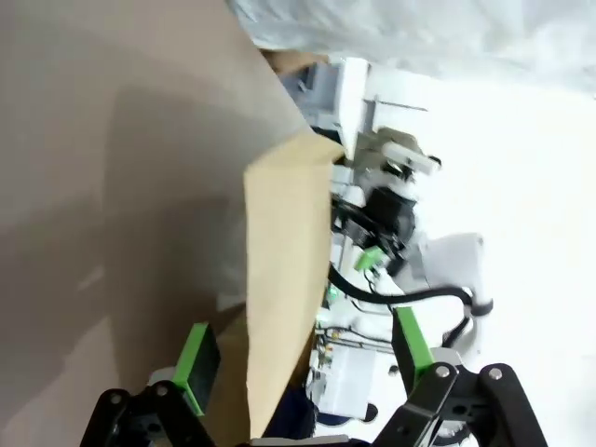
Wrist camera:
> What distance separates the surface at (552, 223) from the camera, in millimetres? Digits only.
3146
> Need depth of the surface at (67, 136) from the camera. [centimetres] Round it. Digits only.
11
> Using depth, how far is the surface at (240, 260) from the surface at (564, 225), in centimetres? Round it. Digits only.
421
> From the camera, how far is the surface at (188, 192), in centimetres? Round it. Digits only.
22
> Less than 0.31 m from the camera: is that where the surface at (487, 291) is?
Nope
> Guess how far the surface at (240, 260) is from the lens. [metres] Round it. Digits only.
0.35
